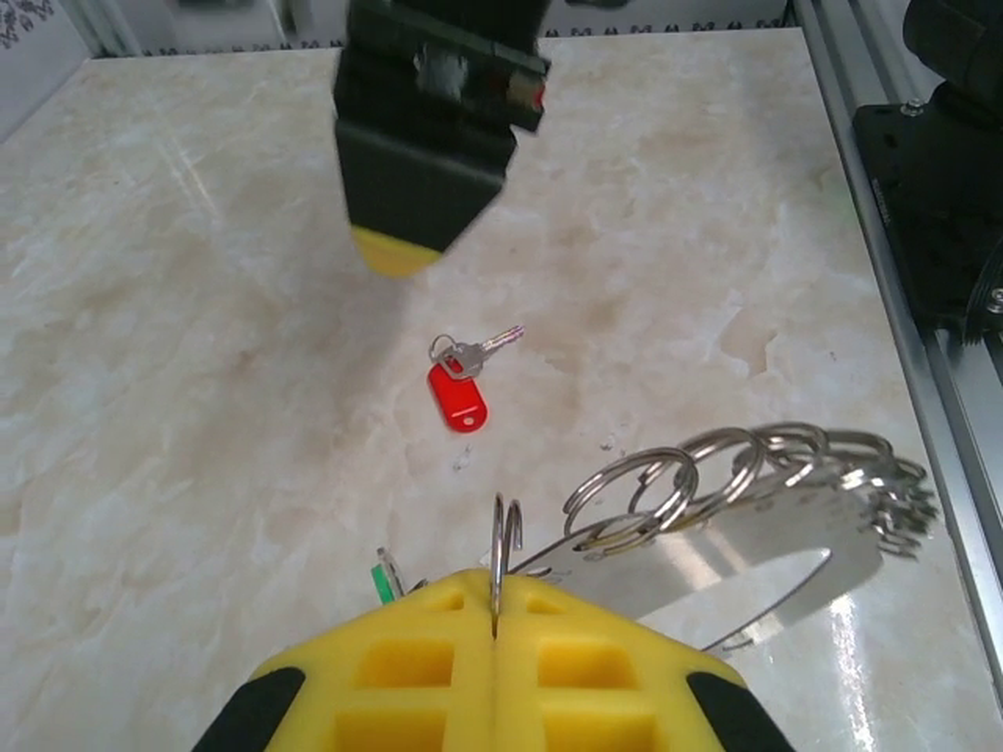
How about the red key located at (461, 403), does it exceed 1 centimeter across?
Yes.
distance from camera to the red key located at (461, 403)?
I'd say 12.7 inches.
